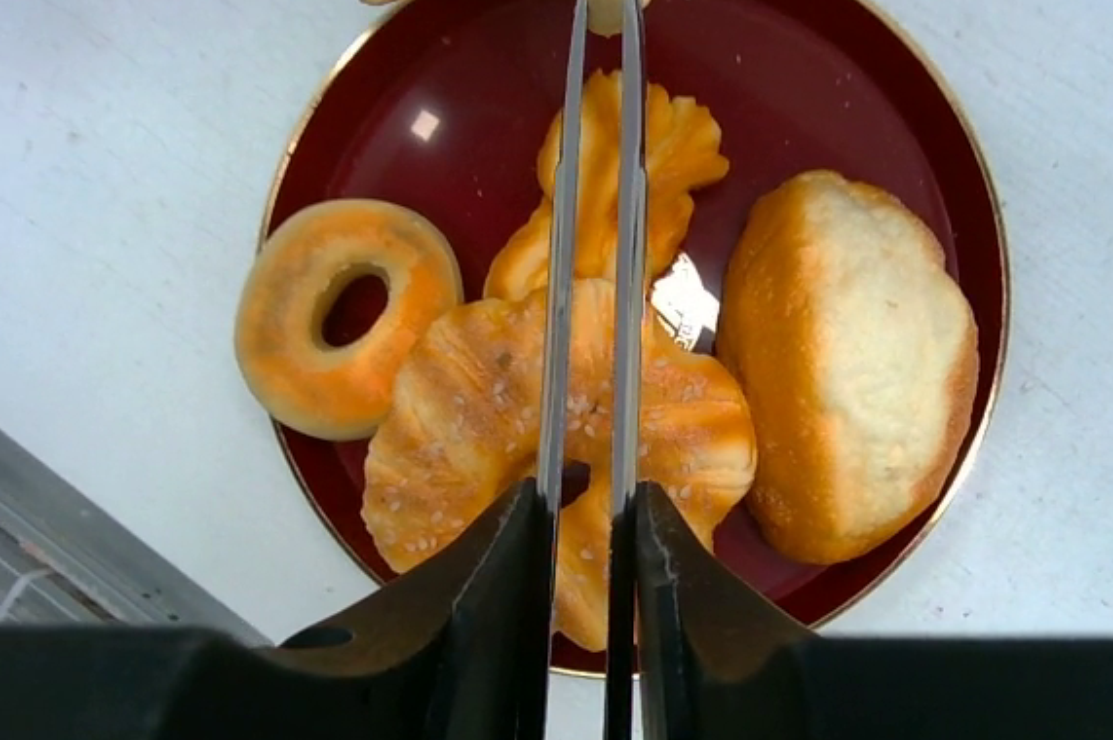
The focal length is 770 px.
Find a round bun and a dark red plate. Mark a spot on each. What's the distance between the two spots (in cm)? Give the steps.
Round bun: pixel (844, 330), depth ≈ 25.6 cm
Dark red plate: pixel (433, 111), depth ≈ 33.3 cm
Gap across the image ≈ 18.8 cm
Depth gap = 33.3 - 25.6 = 7.7 cm
Total distance = sqrt(gap across the image^2 + depth gap^2) = sqrt(18.8^2 + 7.7^2) = 20.3 cm
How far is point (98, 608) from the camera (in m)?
0.367
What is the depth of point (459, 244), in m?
0.333
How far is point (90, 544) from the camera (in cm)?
37.1
